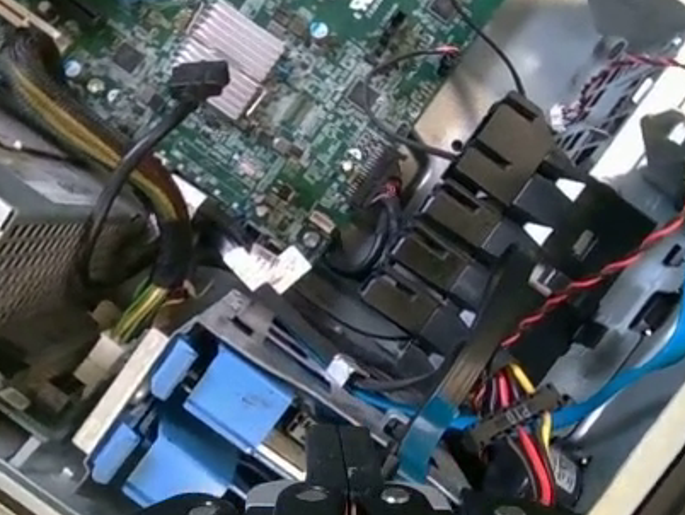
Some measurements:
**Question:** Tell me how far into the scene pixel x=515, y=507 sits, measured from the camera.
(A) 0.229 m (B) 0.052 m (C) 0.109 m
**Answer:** C

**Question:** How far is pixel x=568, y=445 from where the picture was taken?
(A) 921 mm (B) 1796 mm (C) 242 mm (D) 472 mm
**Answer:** C

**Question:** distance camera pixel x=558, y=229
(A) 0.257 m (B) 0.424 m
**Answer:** A

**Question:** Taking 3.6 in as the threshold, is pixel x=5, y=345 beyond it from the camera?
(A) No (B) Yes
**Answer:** B

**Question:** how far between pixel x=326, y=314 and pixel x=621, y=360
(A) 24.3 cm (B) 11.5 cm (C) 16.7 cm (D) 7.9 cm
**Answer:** B

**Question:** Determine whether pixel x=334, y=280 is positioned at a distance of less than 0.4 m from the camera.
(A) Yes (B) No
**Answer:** A

